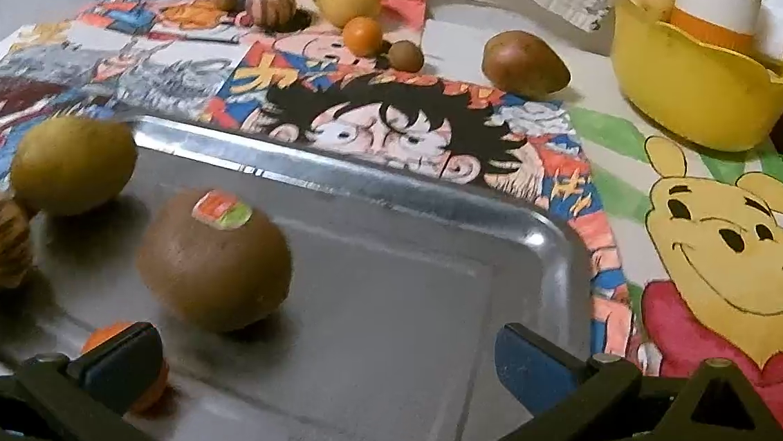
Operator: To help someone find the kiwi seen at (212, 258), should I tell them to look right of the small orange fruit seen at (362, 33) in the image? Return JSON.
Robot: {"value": "no"}
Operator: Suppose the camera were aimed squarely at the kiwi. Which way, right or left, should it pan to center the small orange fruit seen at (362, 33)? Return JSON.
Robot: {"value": "right"}
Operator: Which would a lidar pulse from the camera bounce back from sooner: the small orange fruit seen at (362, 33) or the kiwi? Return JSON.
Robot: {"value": "the kiwi"}
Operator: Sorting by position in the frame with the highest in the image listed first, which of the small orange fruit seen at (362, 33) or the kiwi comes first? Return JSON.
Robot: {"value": "the small orange fruit"}
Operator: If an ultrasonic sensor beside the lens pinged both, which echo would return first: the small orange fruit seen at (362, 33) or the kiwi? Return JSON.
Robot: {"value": "the kiwi"}
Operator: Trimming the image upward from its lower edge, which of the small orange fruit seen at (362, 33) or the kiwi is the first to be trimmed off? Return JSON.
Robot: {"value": "the kiwi"}
